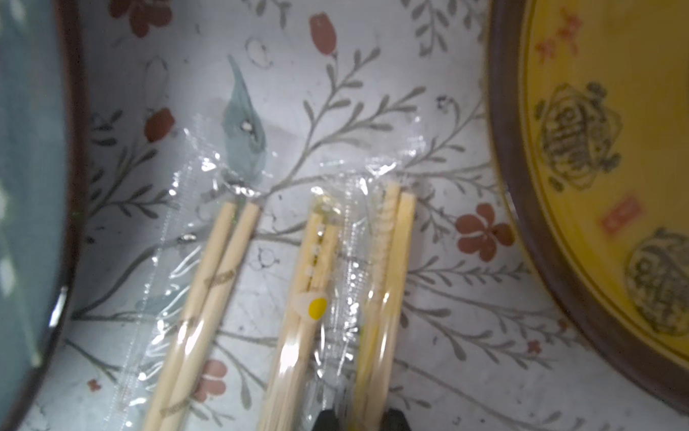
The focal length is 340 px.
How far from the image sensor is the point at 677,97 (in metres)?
0.077

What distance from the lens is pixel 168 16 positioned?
9.4 centimetres

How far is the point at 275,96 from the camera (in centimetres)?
9.2

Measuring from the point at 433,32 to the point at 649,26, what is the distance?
48mm

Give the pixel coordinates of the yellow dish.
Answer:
[667, 150]

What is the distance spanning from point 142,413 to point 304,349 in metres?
0.055

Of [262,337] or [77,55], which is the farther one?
[262,337]

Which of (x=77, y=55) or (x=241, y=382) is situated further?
(x=241, y=382)

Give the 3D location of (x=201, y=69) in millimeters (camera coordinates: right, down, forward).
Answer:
(-37, -35, 94)

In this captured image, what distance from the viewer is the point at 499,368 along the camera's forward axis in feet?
0.293

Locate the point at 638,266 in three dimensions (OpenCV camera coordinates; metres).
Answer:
(0.071, 0.012, 0.078)

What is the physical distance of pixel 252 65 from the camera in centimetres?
9.2

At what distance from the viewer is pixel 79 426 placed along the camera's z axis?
10.5 centimetres

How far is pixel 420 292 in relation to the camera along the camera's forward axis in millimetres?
91

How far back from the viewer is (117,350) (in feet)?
0.335

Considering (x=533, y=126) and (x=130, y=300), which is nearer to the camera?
(x=533, y=126)

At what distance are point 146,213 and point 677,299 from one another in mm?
138
